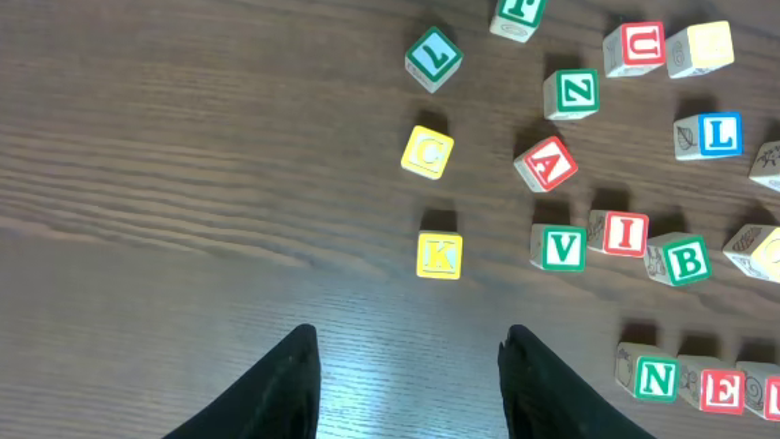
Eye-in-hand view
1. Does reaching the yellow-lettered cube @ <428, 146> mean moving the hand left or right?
Looks like right.
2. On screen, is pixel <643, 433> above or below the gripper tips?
In the 2D image, pixel <643, 433> is below the gripper tips.
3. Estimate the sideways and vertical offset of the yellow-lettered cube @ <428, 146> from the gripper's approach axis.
Shift 1.6 cm to the right and 3.3 cm down.
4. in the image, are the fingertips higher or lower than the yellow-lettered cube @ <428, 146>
In the image, the fingertips appear lower than the yellow-lettered cube @ <428, 146>.
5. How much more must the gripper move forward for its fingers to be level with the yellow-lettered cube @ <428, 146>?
Estimated 22.0 cm.
